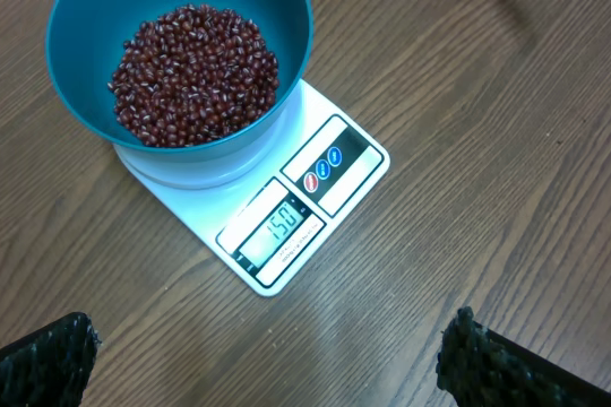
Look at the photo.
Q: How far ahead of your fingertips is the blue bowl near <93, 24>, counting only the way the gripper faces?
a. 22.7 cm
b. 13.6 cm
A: a
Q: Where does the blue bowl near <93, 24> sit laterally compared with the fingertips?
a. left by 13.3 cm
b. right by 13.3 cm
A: a
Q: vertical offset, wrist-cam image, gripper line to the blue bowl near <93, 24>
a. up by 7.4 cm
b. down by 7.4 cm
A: a
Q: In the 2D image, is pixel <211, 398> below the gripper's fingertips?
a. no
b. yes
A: b
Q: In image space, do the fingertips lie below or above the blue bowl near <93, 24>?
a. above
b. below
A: b
